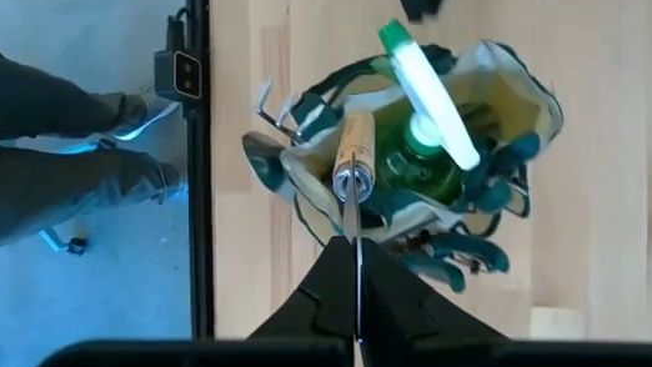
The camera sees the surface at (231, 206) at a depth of forty-six centimetres.
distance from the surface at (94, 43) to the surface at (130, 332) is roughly one hundred eight centimetres
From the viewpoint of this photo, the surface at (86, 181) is ninety-nine centimetres away.
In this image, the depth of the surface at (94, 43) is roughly one hundred forty-eight centimetres.
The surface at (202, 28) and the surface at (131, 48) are one hundred seventeen centimetres apart.
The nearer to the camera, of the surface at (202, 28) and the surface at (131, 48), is the surface at (202, 28).
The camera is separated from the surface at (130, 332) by one hundred forty-six centimetres.
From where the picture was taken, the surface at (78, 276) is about one hundred fifty centimetres away.
